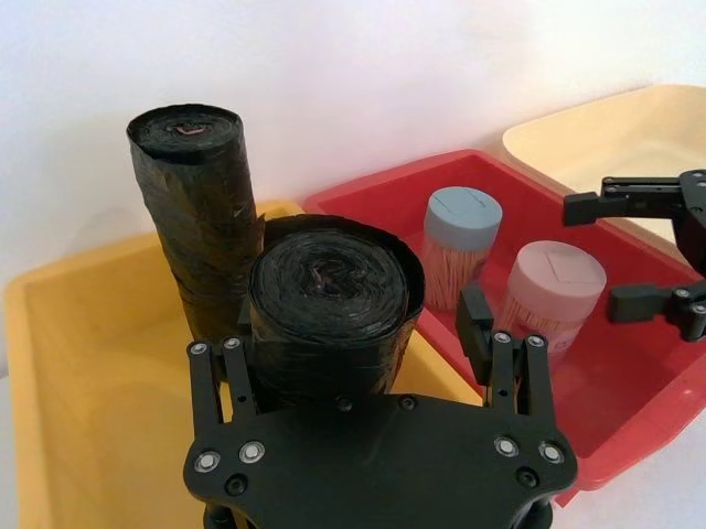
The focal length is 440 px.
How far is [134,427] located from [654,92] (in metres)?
0.658

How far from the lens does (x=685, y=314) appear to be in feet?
0.612

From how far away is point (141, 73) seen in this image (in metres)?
0.220

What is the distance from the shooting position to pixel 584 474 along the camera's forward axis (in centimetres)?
17.3

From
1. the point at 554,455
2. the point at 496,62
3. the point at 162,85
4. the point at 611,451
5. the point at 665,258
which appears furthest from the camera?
the point at 496,62

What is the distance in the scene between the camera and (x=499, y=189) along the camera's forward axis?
0.381 meters

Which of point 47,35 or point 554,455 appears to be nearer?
point 554,455

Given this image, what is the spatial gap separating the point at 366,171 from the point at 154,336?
0.669 ft

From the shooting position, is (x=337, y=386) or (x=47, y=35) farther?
(x=47, y=35)

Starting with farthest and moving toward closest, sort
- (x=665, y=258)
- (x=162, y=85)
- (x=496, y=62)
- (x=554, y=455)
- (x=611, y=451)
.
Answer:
1. (x=496, y=62)
2. (x=665, y=258)
3. (x=162, y=85)
4. (x=611, y=451)
5. (x=554, y=455)

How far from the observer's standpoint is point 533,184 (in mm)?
358

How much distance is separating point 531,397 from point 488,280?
246 millimetres

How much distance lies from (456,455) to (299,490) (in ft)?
0.122

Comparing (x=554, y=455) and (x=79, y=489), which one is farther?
(x=79, y=489)

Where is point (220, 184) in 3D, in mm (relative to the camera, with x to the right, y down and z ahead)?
(-56, -35, 185)

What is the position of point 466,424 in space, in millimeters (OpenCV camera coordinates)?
(29, 40, 109)

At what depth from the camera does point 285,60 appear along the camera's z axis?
0.870ft

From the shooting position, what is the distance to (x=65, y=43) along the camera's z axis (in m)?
0.195

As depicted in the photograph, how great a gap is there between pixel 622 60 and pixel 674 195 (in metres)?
0.357

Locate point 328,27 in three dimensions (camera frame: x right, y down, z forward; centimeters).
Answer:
(-1.5, -15.1, 27.2)

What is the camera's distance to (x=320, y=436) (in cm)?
10.7

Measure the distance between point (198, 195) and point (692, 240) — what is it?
0.766 ft

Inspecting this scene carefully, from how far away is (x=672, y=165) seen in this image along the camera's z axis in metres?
0.552
